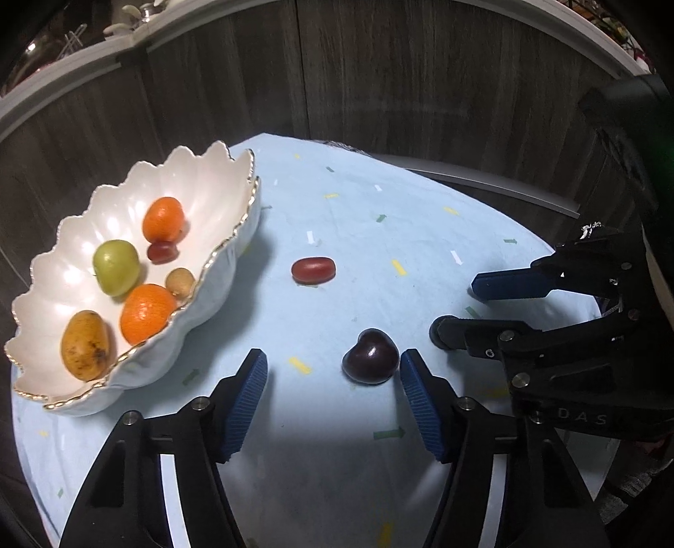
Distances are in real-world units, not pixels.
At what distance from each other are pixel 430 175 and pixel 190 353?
45.2 cm

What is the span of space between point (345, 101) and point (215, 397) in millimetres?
436

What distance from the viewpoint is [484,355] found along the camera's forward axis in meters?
0.104

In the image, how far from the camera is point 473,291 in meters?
0.164

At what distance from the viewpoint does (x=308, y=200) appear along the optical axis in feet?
0.799

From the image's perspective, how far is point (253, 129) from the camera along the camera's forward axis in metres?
0.410

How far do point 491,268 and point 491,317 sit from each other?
0.046 metres

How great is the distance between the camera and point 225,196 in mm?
212

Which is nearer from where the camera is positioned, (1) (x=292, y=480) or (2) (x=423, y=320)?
(1) (x=292, y=480)

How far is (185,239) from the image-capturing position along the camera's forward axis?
214mm

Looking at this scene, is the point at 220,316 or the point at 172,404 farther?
the point at 220,316

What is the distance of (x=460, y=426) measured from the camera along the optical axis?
66 millimetres

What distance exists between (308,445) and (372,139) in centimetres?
44.2

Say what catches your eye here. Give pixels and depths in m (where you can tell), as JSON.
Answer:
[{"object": "desk", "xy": [379, 202], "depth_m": 0.232}, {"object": "red oblong fruit", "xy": [313, 270], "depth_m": 0.174}, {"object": "yellow-brown mango", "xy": [85, 345]}, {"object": "dark cherry", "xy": [371, 356], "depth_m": 0.124}, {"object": "green round fruit", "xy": [116, 267], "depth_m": 0.152}, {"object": "scalloped white bowl", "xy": [236, 236]}]

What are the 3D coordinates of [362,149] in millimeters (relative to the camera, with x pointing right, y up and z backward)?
(51, 243, -411)

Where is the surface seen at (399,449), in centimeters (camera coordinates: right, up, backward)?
(3.3, -8.2, -10.9)

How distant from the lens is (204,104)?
370 mm
